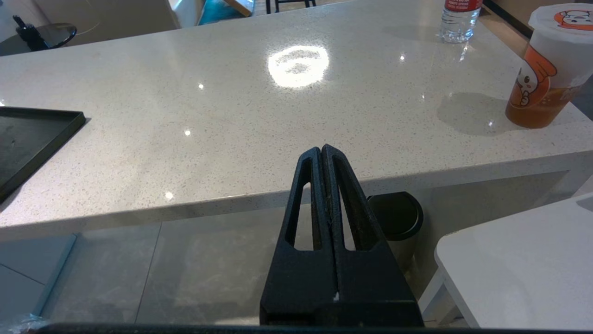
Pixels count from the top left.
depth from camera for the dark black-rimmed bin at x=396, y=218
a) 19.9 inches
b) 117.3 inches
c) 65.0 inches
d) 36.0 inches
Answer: d
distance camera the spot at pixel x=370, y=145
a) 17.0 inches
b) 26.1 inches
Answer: a
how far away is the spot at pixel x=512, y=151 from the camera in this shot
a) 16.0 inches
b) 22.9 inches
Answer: a
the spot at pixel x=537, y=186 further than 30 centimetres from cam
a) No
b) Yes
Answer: b
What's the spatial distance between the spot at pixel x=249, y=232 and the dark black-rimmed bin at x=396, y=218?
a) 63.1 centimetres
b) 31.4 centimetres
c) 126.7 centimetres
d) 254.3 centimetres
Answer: a
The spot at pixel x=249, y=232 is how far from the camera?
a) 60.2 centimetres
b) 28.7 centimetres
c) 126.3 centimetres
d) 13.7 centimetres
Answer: c
